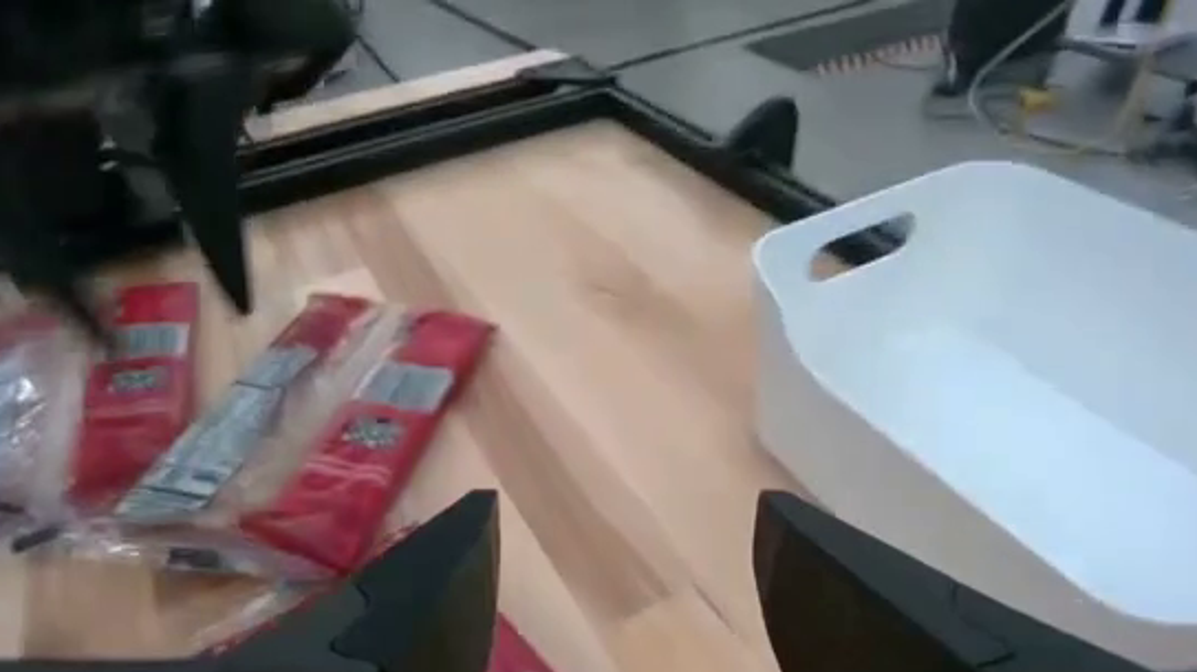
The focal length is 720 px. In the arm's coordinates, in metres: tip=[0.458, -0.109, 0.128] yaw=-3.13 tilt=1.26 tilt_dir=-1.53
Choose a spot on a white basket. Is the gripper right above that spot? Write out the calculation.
White basket: at (1041, 377)
Going straight down, the gripper lands: below the image
Error right in the image ≈ 0.183 m
Error up in the image ≈ 0.168 m
Image right, in the arm's axes = (cos(yaw), sin(yaw)) = (cos(-3.13), sin(-3.13)) = (-1.000, -0.012)
Image up, in the arm's axes = (-sin(yaw), cos(yaw)) = (0.012, -1.000)
Move = error right × image right + error up × image up = 0.183 × (-1.000, -0.012) + 0.168 × (0.012, -1.000) = (-0.181, -0.170) m
Target = tip + move = (0.458, -0.109) + (-0.181, -0.170) = (0.277, -0.279) m
Length of the move = √((-0.181)² + (-0.170)²) = 0.248 m
Lined up (within 0.02 m)? 0.248 ≥ 0.02, so no
